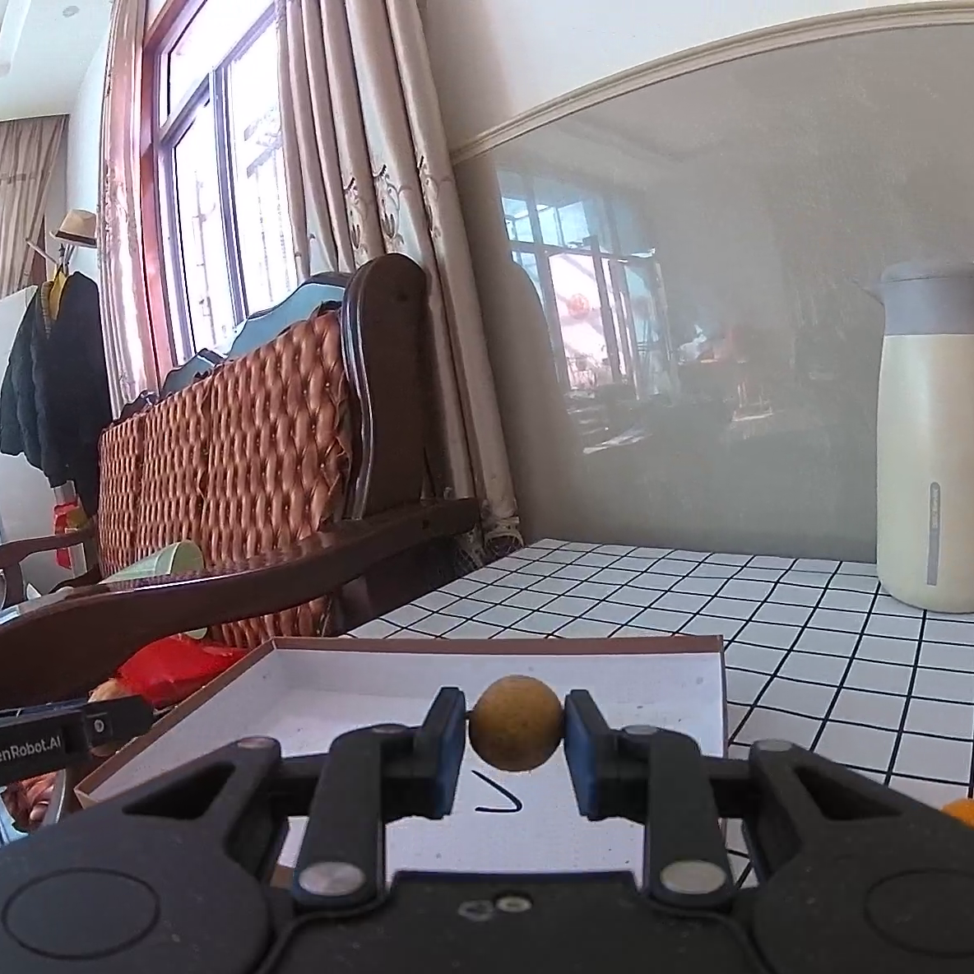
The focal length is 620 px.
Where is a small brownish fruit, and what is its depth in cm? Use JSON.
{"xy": [518, 714], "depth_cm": 12.5}
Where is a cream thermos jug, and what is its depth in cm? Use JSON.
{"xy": [948, 406], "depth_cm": 35.7}
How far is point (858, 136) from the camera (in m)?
0.41
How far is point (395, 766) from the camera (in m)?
0.09
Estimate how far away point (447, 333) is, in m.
0.76
